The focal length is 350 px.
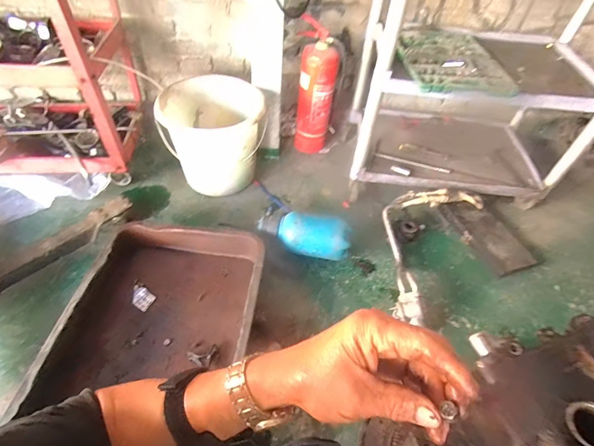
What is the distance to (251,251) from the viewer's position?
1.02m

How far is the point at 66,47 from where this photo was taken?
84.2 cm

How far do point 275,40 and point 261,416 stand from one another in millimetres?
1059

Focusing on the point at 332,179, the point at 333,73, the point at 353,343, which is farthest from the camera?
the point at 332,179

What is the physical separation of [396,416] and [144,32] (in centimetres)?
137.6

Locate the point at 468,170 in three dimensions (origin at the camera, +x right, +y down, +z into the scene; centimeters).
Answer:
(59.1, -18.3, 119.5)

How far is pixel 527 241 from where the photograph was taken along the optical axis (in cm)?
118.3

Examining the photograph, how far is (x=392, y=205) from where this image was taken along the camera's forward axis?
3.706 ft

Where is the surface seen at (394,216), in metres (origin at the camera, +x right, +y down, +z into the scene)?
(0.319, -0.022, 1.124)

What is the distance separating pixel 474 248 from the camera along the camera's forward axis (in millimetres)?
1124

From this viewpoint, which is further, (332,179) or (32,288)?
(332,179)

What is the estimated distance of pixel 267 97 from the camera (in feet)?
3.84

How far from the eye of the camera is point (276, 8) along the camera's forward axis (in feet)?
3.22

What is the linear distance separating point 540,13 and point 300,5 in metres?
0.86

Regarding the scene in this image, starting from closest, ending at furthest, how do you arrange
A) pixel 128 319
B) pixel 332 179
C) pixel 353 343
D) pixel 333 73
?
1. pixel 353 343
2. pixel 128 319
3. pixel 333 73
4. pixel 332 179

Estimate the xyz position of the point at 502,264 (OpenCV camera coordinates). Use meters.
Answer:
(0.639, 0.129, 1.076)

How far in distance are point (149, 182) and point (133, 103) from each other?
1.048 feet

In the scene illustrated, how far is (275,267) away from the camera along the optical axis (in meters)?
1.03

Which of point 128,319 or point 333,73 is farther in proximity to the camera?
point 333,73

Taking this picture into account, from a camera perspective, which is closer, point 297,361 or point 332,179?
point 297,361

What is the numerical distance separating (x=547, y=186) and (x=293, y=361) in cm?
123.4

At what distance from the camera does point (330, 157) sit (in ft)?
4.65

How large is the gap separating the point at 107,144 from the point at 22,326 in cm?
55.5
